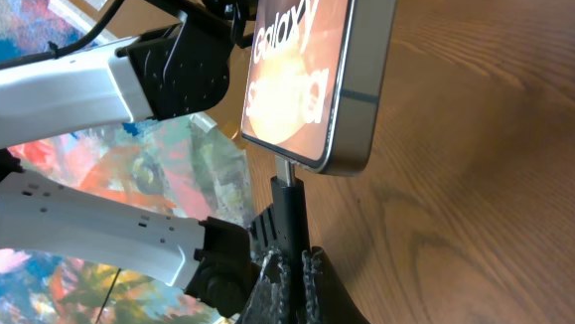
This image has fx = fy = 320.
How far from the camera would you say pixel x=33, y=74 is?
Answer: About 223 mm
What's the as-the-crow-flies distance from pixel x=405, y=134 to pixel x=52, y=315?
Answer: About 1299 mm
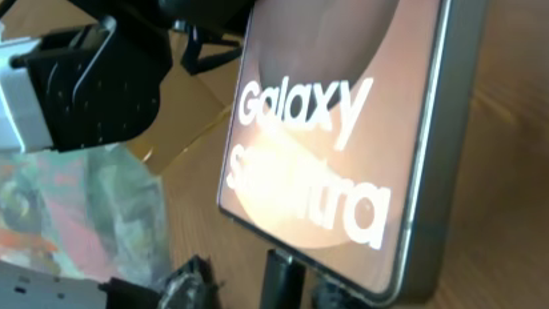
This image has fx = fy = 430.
How far from the camera would you say pixel x=304, y=5 is?
Answer: About 100 mm
What's the as-the-crow-flies distance from pixel x=4, y=120 to pixel x=396, y=117?
Answer: About 222 mm
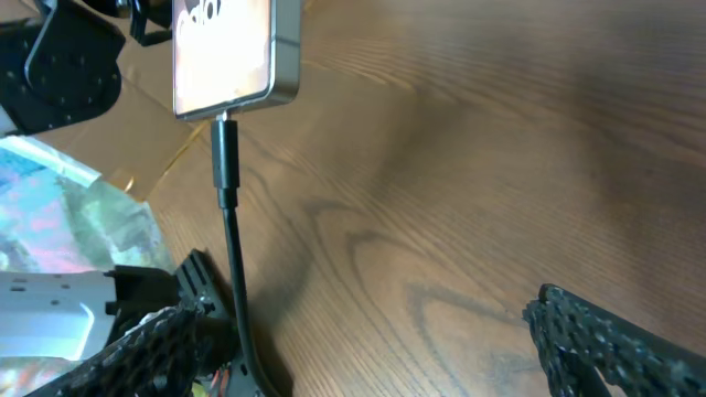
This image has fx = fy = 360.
How far from the camera would you say pixel x=393, y=270 is?
Answer: About 373 mm
What's the as-the-crow-flies distance from pixel x=42, y=237 to pixel x=131, y=24?
Answer: About 786 mm
